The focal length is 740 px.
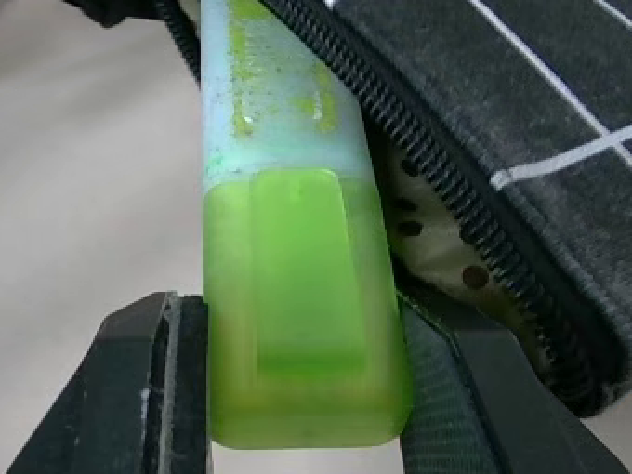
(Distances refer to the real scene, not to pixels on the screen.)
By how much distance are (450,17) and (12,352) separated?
163 mm

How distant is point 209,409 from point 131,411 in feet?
0.042

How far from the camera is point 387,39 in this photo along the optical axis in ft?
0.363

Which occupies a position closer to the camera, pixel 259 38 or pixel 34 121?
pixel 259 38

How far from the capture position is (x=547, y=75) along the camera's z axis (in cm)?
11.6

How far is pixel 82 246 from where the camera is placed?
22.1 cm

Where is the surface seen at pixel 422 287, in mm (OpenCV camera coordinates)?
(14, 7, 104)

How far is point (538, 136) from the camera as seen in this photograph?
0.104m

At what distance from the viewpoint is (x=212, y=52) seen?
11.4 centimetres

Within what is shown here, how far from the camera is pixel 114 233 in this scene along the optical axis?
0.720ft

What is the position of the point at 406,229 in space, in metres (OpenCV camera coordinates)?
(0.013, -0.001, 0.108)

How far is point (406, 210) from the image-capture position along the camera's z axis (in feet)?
0.355

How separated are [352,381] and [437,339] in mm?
10

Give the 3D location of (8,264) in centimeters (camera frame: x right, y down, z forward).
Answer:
(-10.0, 0.9, 22.7)

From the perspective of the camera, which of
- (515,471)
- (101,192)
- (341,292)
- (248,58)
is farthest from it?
(101,192)

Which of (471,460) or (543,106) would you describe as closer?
(471,460)

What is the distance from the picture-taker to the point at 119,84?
24.4 centimetres

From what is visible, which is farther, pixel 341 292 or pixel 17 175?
pixel 17 175

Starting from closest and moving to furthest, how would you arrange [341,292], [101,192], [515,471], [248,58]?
[515,471]
[341,292]
[248,58]
[101,192]

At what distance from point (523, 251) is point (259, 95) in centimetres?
4.2

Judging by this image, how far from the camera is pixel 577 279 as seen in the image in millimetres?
87

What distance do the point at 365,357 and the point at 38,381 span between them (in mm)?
155

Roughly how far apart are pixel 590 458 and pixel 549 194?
38 millimetres
